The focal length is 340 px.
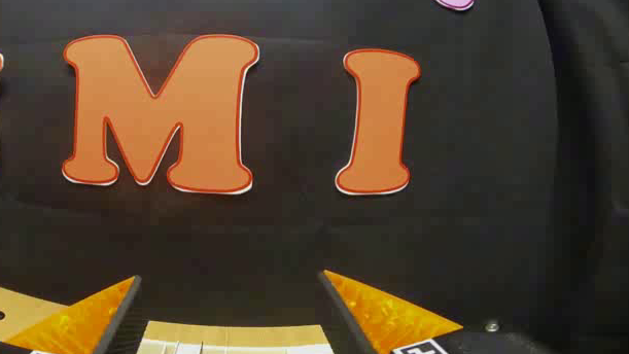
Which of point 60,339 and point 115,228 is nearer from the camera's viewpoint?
point 60,339

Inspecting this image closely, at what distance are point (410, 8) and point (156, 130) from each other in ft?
1.829

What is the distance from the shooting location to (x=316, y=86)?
1.804 ft

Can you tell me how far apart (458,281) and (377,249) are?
0.295 m

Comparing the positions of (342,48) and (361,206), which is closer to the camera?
(342,48)

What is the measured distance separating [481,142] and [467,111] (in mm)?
85

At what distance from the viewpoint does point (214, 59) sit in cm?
49.3

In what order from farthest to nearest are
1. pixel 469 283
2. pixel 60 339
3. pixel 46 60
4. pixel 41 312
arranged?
1. pixel 469 283
2. pixel 41 312
3. pixel 46 60
4. pixel 60 339

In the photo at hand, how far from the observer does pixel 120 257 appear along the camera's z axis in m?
0.555

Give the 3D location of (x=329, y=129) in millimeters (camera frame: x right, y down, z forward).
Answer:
(29, -93, 572)

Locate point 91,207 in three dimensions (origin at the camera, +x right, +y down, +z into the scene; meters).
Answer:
(-0.407, 0.076, 0.510)

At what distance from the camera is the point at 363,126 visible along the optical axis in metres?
0.587

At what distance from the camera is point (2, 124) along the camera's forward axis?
1.369 ft

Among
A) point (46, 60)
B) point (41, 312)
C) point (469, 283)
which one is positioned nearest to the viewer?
point (46, 60)

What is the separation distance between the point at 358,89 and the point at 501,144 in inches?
15.82

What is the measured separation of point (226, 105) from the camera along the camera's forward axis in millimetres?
516

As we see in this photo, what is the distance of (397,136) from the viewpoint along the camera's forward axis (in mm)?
610

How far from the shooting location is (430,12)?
0.583 m

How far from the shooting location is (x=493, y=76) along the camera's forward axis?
0.653m

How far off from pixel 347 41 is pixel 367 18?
0.240ft

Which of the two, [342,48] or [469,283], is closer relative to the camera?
[342,48]

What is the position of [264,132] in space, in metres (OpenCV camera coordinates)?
(-0.084, -0.085, 0.545)

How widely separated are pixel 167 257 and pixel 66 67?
45.7cm
